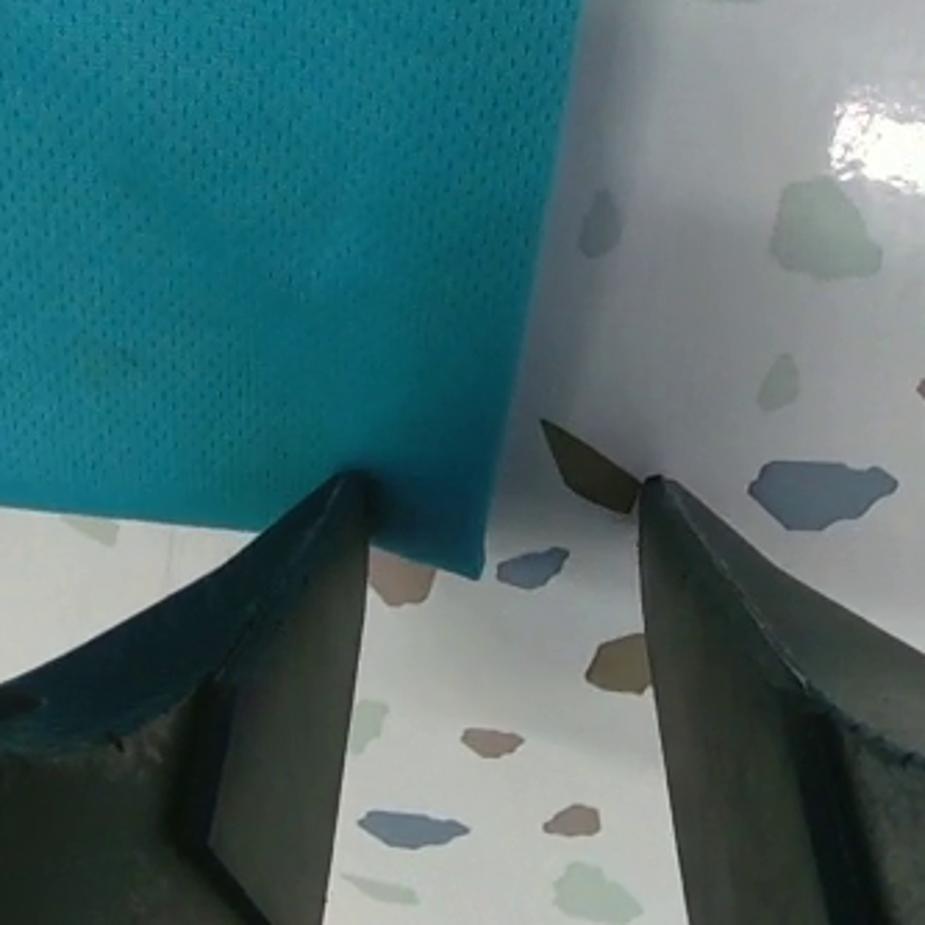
The teal fabric at pixel column 84, row 59 - right of the hand or not? (yes/no) Answer: No.
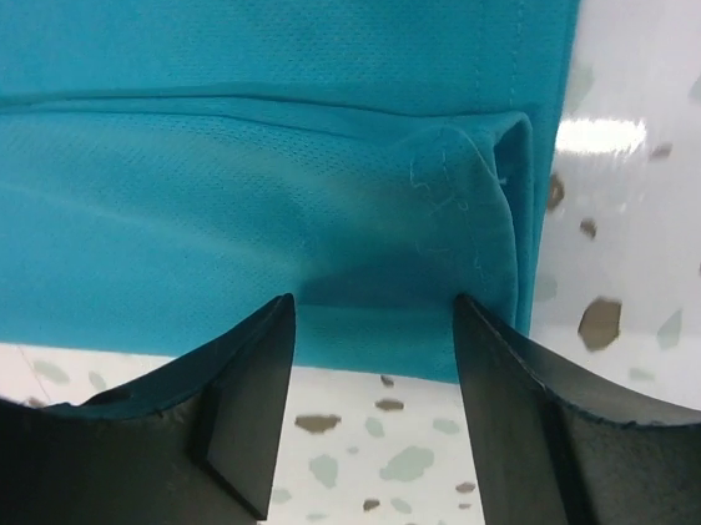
The teal fabric at pixel column 216, row 127 - right of the hand or not? (yes/no) Answer: No.
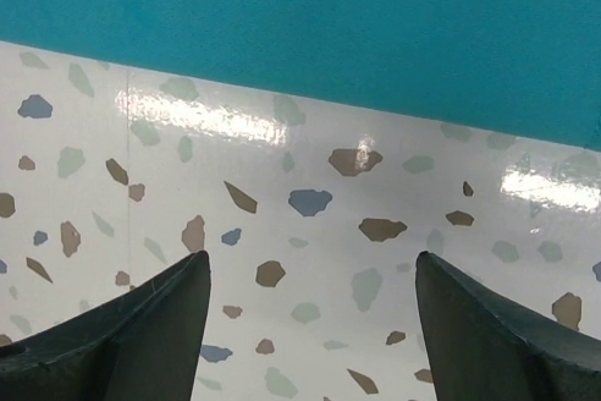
The teal fabric at pixel column 530, row 21 - right of the hand or not? (yes/no) Answer: Yes.
